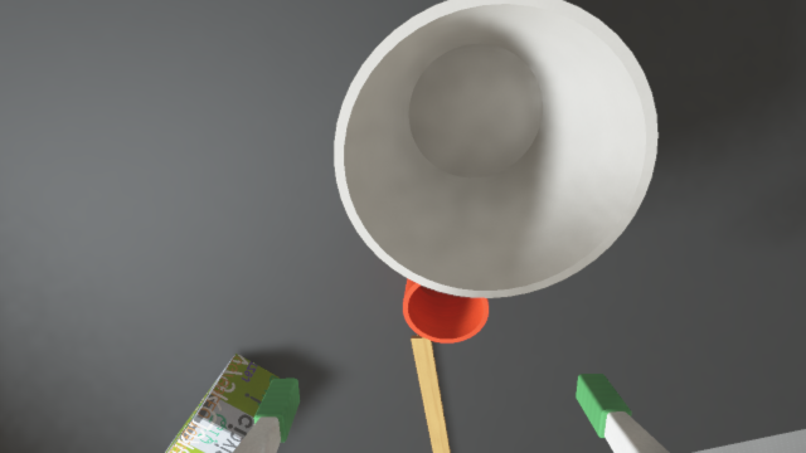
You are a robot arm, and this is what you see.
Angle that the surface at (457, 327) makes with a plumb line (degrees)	0
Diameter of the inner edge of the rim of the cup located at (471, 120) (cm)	9
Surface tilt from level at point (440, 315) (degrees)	89
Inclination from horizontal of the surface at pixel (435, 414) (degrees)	1
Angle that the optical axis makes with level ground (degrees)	63
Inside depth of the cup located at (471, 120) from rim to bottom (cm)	8
